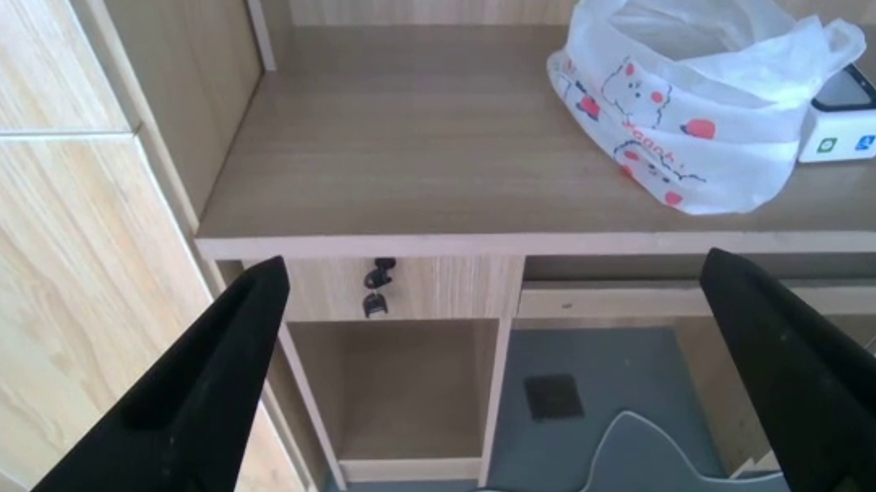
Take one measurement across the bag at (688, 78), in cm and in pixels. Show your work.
Physical size: about 24.7 cm
Opposite edges: (571, 20), (801, 135)
Size in pixels = sqrt((801 - 571)^2 + (135 - 20)^2) = 257 px
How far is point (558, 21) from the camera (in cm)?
75.2
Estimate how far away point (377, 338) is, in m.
1.046
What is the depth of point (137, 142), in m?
0.398
